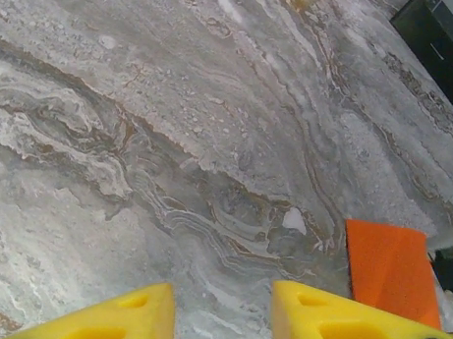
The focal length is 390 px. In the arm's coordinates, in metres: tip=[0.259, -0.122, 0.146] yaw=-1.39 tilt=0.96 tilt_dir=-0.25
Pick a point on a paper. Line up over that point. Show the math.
Paper: pixel (392, 270)
Spot straight below the gripper: (91, 309)
Offset right in the image ≈ 0.236 m
Offset up in the image ≈ 0.031 m
Image right, in the arm's axes = (cos(yaw), sin(yaw)) = (cos(-1.39), sin(-1.39)) = (0.180, -0.984)
Image up, in the arm's axes = (-sin(yaw), cos(yaw)) = (0.984, 0.180)
Move = offset right * image right + offset up * image up = 0.236 * (0.180, -0.984) + 0.031 * (0.984, 0.180) = (0.073, -0.227) m
New position = tip + move = (0.259, -0.122) + (0.073, -0.227) = (0.332, -0.349) m
Length of the move = sqrt(0.073^2 + (-0.227)^2) = 0.238 m
Lined up already (within 0.02 m)? 0.238 >= 0.02, so no
